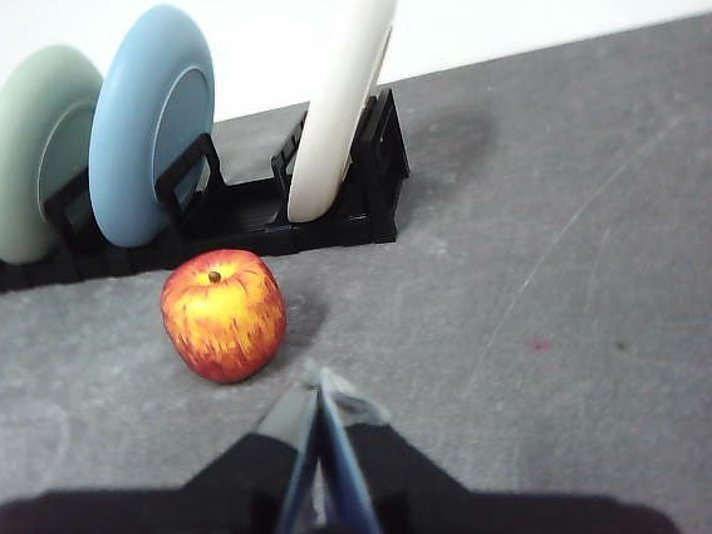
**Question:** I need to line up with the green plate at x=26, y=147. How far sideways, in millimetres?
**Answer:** left by 222 millimetres

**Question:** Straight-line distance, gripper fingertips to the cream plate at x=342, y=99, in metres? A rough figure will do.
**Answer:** about 0.25 metres

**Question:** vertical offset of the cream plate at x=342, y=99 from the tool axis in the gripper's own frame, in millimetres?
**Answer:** up by 46 millimetres

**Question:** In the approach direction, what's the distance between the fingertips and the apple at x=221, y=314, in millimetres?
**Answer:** about 161 millimetres

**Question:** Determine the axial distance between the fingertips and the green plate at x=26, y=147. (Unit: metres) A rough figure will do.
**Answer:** about 0.32 metres

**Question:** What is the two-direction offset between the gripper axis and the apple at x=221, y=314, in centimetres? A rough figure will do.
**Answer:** left by 5 centimetres; down by 6 centimetres

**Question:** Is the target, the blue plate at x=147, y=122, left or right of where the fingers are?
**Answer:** left

